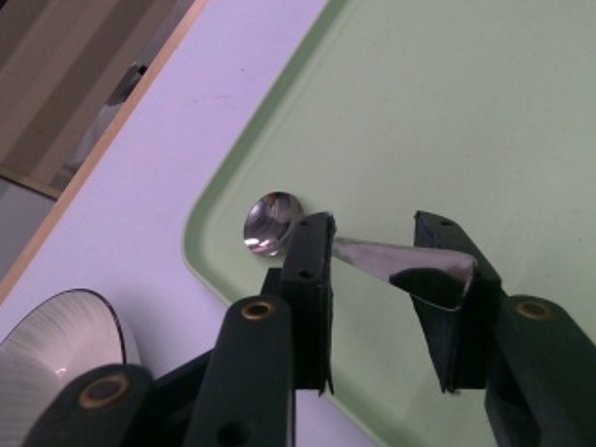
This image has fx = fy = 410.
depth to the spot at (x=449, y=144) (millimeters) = 178
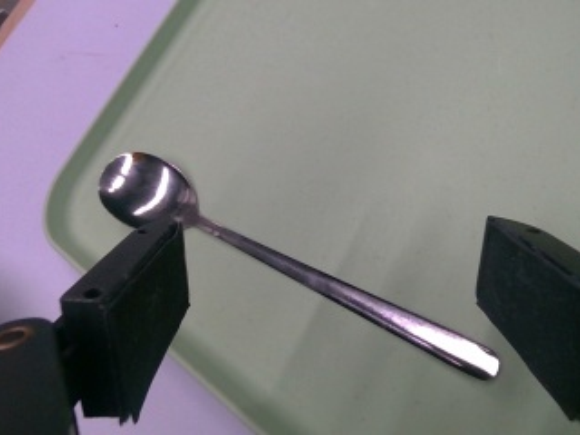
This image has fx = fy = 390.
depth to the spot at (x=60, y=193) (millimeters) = 218
